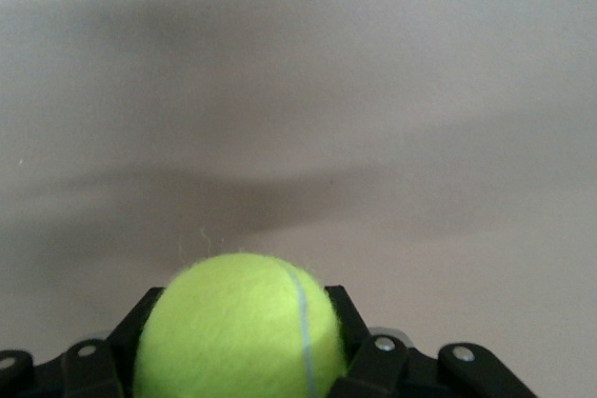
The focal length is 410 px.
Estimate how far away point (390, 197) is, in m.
0.24
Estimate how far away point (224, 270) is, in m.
0.12
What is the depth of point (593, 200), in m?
0.24
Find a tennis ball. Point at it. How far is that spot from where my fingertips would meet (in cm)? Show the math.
Where the fingertips would meet: at (247, 301), depth ≈ 16.4 cm
Tennis ball: at (242, 330), depth ≈ 10.9 cm
Ahead = object depth − fingertip depth = 10.9 − 16.4 = -5.5 cm
Right of the fingertips ≈ 0.2 cm
Down from the fingertips ≈ -1.2 cm
Total distance = √(ahead² + right² + down²) = √((-5.5)² + 0.2² + (-1.2)²) = 5.6 cm
